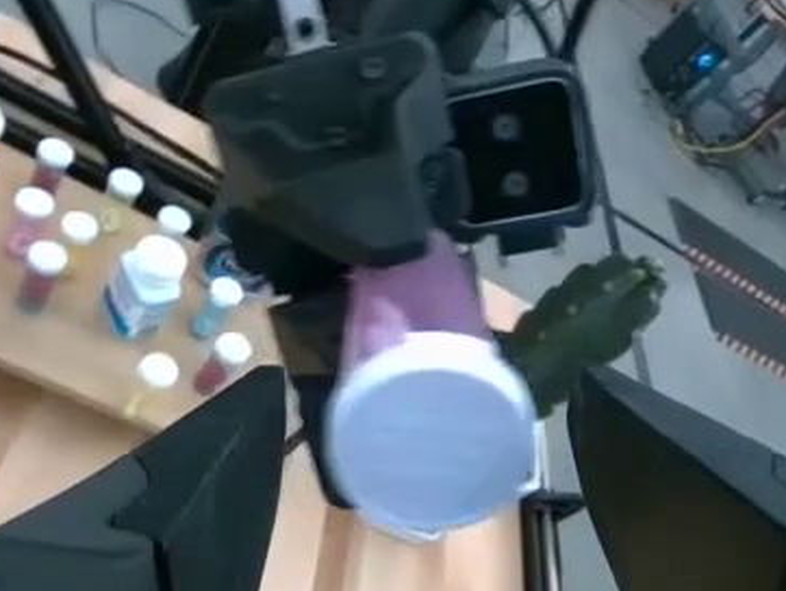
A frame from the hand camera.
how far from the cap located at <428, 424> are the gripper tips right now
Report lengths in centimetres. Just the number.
2.2
